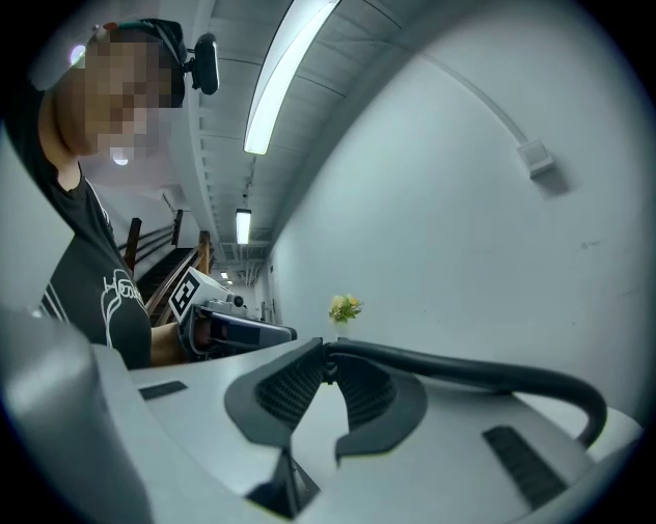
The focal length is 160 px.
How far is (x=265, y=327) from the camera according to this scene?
6.56 inches

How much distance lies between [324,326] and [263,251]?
3010 mm

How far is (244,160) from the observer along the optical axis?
143.6 centimetres

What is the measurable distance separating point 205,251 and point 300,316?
187.9cm

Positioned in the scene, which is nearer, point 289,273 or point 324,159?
point 324,159

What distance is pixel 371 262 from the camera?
813mm

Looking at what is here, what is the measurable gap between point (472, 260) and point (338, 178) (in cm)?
97.7

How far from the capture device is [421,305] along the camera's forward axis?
562 millimetres

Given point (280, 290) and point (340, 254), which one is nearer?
point (340, 254)

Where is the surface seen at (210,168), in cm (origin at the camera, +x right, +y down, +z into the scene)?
(-133.8, -106.1, 138.5)

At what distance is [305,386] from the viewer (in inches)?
3.18

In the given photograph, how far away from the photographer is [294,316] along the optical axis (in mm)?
1986

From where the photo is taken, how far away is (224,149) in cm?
123.1

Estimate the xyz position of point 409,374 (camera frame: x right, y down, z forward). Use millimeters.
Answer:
(39, 53, 60)

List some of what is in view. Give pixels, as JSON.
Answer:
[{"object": "black cord", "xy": [483, 369]}]

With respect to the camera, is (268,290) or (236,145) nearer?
(236,145)

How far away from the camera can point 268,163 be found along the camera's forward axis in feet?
5.15

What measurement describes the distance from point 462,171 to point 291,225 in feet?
6.25
